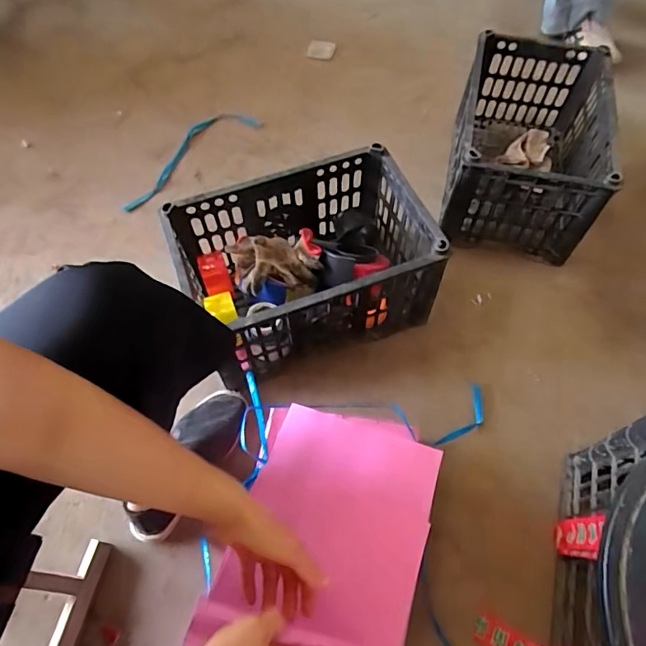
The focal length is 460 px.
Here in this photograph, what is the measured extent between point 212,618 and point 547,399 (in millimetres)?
619

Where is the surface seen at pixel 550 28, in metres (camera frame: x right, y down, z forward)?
(0.651, -0.841, 1.325)

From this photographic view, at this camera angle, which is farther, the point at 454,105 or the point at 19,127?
the point at 19,127

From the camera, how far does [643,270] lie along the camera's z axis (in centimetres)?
93.5

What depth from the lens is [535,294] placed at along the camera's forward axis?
91.1 centimetres

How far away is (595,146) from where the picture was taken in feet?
2.870

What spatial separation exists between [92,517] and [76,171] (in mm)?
837

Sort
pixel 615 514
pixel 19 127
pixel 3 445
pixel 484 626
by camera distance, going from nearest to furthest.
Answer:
pixel 3 445 → pixel 615 514 → pixel 484 626 → pixel 19 127

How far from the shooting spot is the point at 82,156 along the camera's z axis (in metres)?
1.175

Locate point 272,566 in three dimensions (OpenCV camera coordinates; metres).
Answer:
(-0.054, 0.262, 0.499)

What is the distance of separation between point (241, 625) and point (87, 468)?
183 millimetres

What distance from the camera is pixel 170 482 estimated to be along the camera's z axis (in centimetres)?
40.8

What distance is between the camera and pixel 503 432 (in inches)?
30.81

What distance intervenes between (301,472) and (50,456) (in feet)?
1.141

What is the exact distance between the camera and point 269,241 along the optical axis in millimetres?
807

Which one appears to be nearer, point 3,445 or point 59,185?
point 3,445

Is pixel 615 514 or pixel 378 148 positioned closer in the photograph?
pixel 615 514

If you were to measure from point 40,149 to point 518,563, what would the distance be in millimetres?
1383

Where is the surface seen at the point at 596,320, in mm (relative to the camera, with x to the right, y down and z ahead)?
(531, -6, 903)

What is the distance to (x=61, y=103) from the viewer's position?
130.6 centimetres

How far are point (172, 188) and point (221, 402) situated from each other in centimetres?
57.5

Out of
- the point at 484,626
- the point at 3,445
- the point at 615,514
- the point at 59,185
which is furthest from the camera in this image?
the point at 59,185

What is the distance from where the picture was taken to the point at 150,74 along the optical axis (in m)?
1.314
